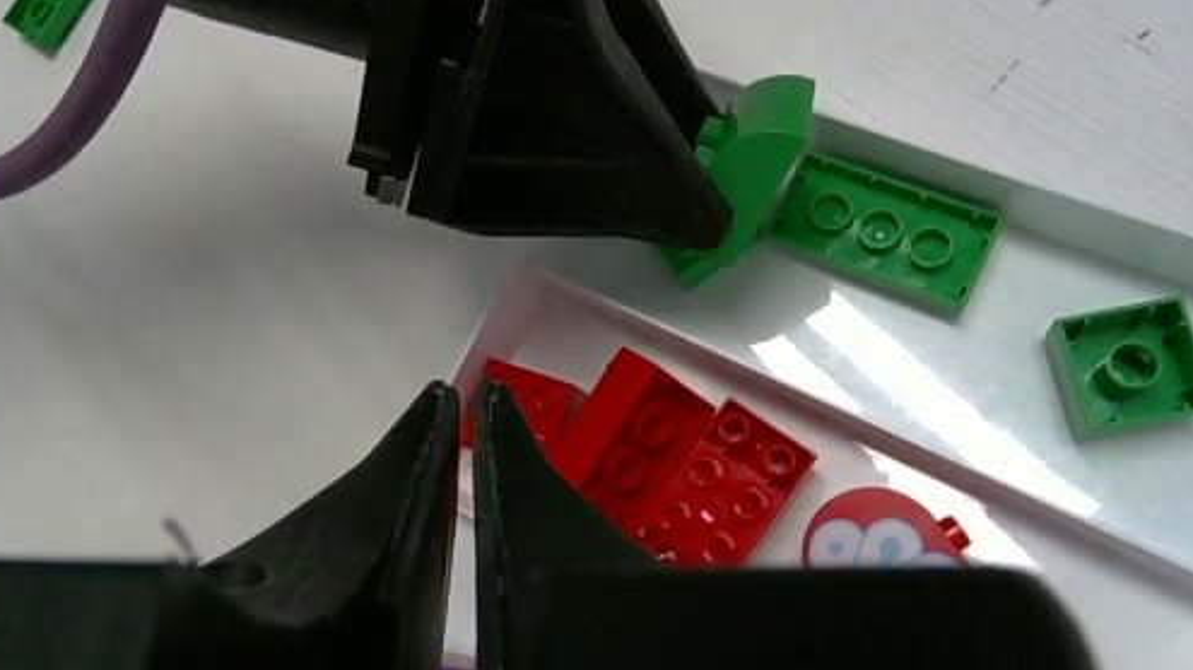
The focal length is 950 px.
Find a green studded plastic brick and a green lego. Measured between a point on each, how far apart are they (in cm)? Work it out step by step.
Green studded plastic brick: at (1129, 369), depth: about 25.7 cm
Green lego: at (750, 148), depth: about 24.9 cm
Gap in the image plane: about 12.2 cm
Depth gap = 25.7 - 24.9 = 0.8 cm
Total distance = sqrt(gap in the image plane^2 + depth gap^2) = sqrt(12.2^2 + 0.8^2) = 12.2 cm
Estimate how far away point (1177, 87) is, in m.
0.287
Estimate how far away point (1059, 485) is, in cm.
26.9
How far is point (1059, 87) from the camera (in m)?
0.300
